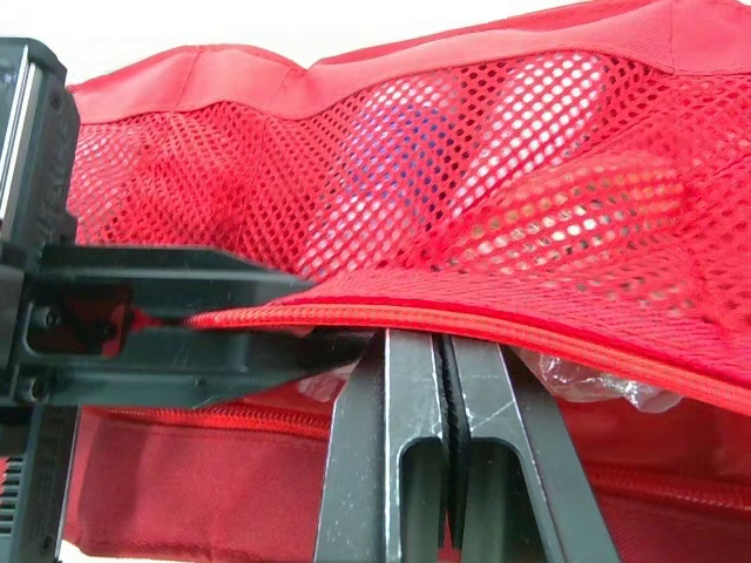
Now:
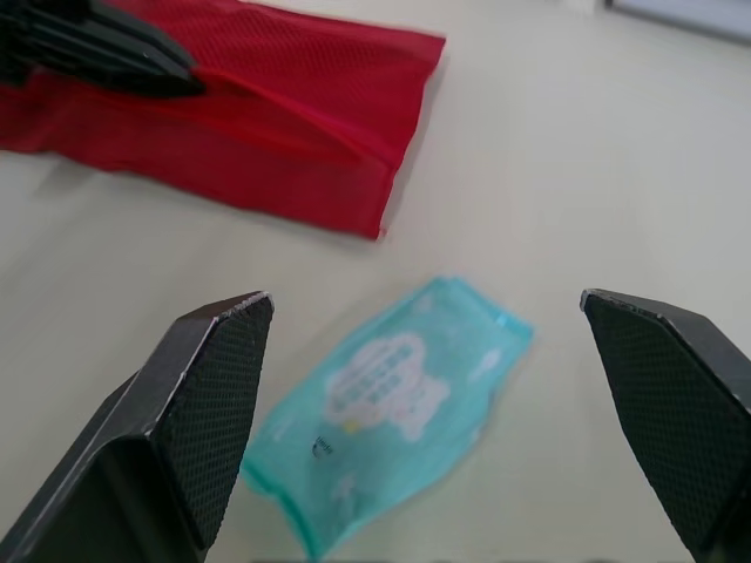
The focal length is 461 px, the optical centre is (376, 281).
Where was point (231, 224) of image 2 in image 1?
out of view
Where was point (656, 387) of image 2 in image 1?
on the gripper
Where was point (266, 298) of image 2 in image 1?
on the gripper
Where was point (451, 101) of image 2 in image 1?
out of view
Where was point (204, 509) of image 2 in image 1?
on the gripper
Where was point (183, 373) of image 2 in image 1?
on the gripper
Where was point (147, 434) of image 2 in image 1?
on the gripper
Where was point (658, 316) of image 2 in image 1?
on the gripper
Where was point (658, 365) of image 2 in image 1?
on the gripper
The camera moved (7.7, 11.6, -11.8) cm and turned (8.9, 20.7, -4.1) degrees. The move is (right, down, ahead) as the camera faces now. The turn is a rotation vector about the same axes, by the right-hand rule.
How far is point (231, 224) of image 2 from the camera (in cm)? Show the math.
In image 1: out of view, so can't triangulate
Depth by eye ≈ 20.0 cm
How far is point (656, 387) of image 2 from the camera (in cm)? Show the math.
In image 1: it moves with the camera, so can't triangulate
Depth by eye ≈ 7.5 cm
